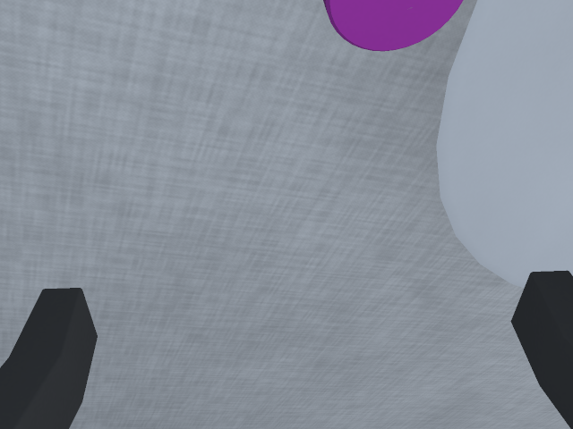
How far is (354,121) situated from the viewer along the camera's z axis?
16.0 cm

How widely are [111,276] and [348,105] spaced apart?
103 millimetres

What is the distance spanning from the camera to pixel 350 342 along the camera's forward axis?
0.267 meters

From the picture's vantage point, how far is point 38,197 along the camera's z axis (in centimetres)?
16.5

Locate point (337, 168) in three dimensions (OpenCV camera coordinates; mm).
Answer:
(15, -14, 173)

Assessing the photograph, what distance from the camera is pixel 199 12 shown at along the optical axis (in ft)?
0.418

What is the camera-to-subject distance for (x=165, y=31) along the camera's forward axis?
0.130 meters

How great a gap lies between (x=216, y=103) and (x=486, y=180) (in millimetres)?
73

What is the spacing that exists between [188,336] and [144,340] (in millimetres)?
18

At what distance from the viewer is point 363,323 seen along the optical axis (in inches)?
10.00

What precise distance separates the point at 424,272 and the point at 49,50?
0.511 ft

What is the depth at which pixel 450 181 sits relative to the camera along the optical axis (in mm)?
147

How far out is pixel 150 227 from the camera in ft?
0.599

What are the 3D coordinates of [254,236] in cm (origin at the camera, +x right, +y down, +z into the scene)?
(-1.1, 0.7, 19.4)

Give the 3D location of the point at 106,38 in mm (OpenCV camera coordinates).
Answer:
(-40, -39, 129)

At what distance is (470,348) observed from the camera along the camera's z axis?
29.0 cm

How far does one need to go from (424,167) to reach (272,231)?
52 millimetres

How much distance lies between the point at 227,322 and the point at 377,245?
7.1 centimetres
